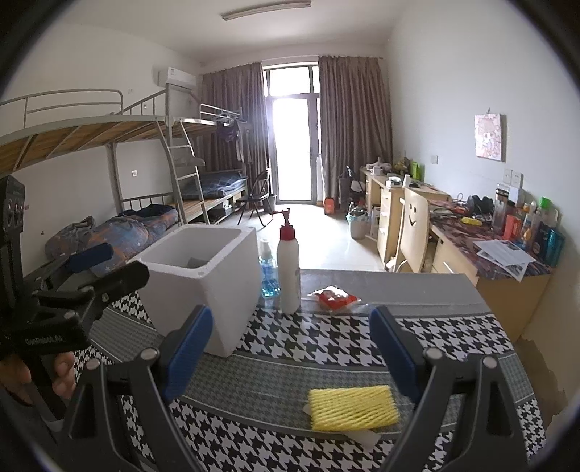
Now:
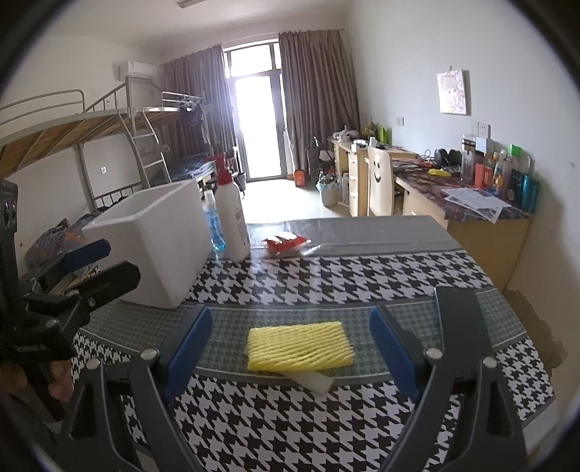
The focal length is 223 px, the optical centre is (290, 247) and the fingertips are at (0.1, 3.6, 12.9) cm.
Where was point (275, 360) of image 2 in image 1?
[337, 422]
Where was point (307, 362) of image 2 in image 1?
[363, 423]
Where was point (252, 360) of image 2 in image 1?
[318, 423]
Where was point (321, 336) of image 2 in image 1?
[373, 399]
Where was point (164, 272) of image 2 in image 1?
[223, 326]
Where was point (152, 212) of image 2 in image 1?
[217, 270]
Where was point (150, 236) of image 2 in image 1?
[214, 293]
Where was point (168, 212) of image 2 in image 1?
[230, 268]
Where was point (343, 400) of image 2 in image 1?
[386, 451]
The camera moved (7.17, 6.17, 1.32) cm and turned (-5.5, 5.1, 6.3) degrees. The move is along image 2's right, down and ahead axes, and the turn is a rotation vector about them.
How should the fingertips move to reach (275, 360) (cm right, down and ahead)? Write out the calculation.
Match in image 1: (337, 422)
Lens distortion: too large to triangulate
Depth by eye ≈ 20.1 cm
Right of the camera ≈ -1.5 cm
Down from the camera ≈ 11.2 cm
Offset = (right, down, depth) - fingertips = (-1.5, 11.2, 20.1) - (0.1, 3.6, 12.9) = (-1.6, 7.6, 7.2) cm
If I closed now, would that point be between the fingertips? no
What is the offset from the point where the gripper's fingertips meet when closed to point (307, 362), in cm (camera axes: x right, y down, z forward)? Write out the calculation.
Match in image 1: (363, 423)
Lens distortion: too large to triangulate
Depth by eye ≈ 20.3 cm
Right of the camera ≈ 1.7 cm
Down from the camera ≈ 11.6 cm
Offset = (right, down, depth) - fingertips = (1.7, 11.6, 20.3) - (0.1, 3.6, 12.9) = (1.6, 8.0, 7.4) cm
If I closed now, would that point be between the fingertips? no
